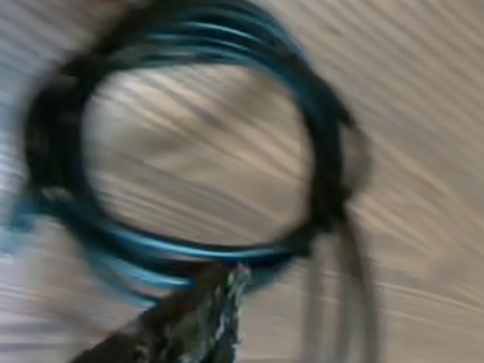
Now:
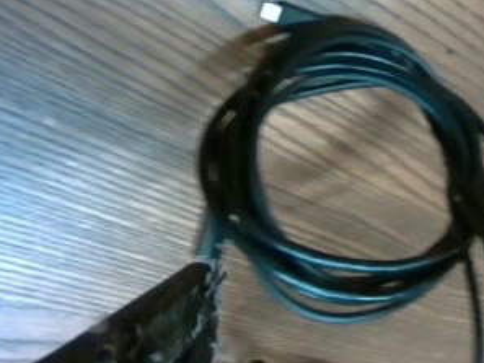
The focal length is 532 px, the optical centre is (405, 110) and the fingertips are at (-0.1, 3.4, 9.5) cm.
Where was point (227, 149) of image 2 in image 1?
[56, 118]
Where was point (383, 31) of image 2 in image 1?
[257, 8]
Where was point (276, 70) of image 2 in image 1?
[125, 35]
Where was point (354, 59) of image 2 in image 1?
[220, 33]
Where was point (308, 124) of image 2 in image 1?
[174, 93]
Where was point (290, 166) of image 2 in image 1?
[148, 136]
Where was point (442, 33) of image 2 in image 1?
[325, 11]
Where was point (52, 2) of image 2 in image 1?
out of view
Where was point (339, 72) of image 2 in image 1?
[202, 44]
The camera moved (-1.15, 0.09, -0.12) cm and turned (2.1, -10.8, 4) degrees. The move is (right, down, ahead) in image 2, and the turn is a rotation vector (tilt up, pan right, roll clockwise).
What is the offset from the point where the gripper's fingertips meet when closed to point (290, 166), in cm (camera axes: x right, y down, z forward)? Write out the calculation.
In image 1: (148, 136)
Lens distortion: small, but there's too little parallax to triangulate reliably
Depth by eye ≈ 25.6 cm
Right of the camera = (x - centre x) * depth / focal length = (290 - 405) * 25.6 / 532 = -5.5 cm
Down from the camera = (y - centre y) * depth / focal length = (166 - 110) * 25.6 / 532 = 2.7 cm
Offset = (right, down, depth) - fingertips = (-5.5, 2.7, 25.6) - (-0.1, 3.4, 9.5) = (-5.4, -0.7, 16.1) cm
Between the fingers? no
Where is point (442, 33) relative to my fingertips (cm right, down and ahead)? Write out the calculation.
In image 1: (325, 11)
Lens distortion: small
Corrected for the turn = (325, 11) rotated by (-2.1, 10.8, -4) degrees = (420, 34)
Disparity in x = 420 - 442 = -22 px
Pixels from centre = 420 - 405 = 15 px
Depth = (focal length * move right - pixels from centre * move ahead) / disparity = (532 * (-1.15) - 15 * (-0.12)) / (-22) = (-611.8 - (-1.8)) / (-22) = -610 / (-22) = 27.7 cm
Right of the camera = (x - centre x) * depth / focal length = (442 - 405) * 27.7 / 532 = 1.9 cm
Down from the camera = (y - centre y) * depth / focal length = (33 - 110) * 27.7 / 532 = -4.0 cm
Offset = (right, down, depth) - fingertips = (1.9, -4.0, 27.7) - (-0.1, 3.4, 9.5) = (2.0, -7.4, 18.2) cm
Between the fingers? no
